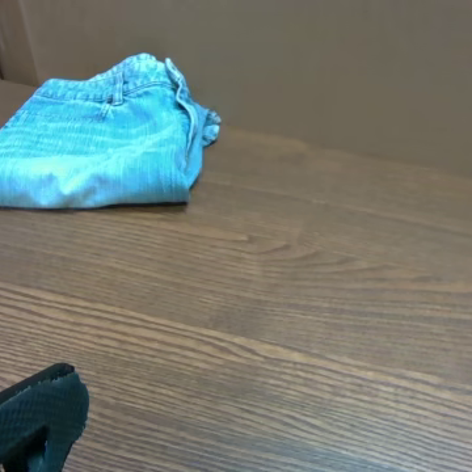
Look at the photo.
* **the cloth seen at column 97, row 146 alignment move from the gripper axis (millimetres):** 199 left / 39 down
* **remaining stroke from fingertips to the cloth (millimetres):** 375
